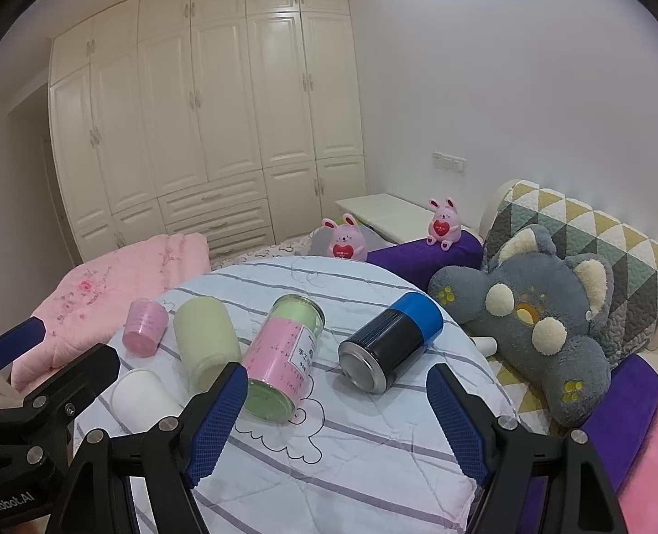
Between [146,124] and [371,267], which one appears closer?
[371,267]

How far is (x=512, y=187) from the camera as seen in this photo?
2.701 ft

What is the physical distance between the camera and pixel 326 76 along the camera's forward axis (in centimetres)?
174.5

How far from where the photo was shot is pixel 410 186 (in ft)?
5.444

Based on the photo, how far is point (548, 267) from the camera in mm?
560

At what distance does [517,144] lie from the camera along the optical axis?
0.852 m

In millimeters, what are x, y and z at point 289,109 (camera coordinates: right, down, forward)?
(-284, -1136, 1785)

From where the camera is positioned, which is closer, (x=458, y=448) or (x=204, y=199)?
(x=458, y=448)

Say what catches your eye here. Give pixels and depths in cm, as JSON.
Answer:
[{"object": "white cup", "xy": [142, 396], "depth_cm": 20.7}, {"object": "can", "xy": [391, 342], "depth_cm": 25.2}, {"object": "grey plush toy", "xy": [537, 319], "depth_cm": 54.7}, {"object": "jar", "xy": [281, 360], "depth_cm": 24.0}]

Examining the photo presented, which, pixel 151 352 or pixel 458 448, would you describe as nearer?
pixel 458 448

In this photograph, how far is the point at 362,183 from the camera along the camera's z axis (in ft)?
7.277

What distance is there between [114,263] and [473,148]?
1.812 m

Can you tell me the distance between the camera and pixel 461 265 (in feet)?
2.768

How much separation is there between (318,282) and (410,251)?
47.0 cm

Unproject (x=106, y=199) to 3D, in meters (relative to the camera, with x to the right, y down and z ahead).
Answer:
(-1.607, -0.541, 1.529)

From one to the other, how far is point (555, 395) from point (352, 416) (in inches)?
21.16

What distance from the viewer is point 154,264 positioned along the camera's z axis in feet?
3.554

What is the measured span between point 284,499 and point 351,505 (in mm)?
55
